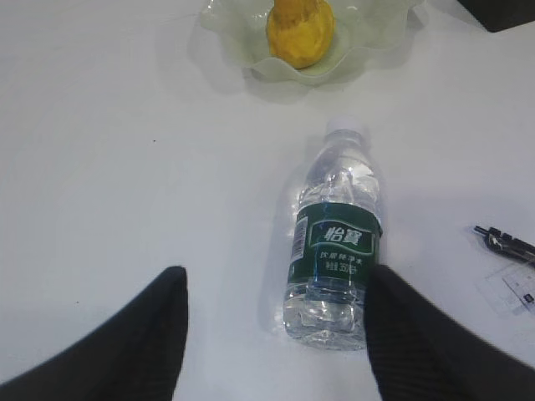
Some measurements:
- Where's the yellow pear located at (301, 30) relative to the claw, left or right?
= right
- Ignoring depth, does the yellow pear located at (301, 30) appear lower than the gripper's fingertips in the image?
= no
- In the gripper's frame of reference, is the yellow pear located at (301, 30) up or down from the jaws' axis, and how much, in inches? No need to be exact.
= up by 3
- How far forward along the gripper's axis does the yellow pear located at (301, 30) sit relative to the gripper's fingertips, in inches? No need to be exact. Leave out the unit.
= 12
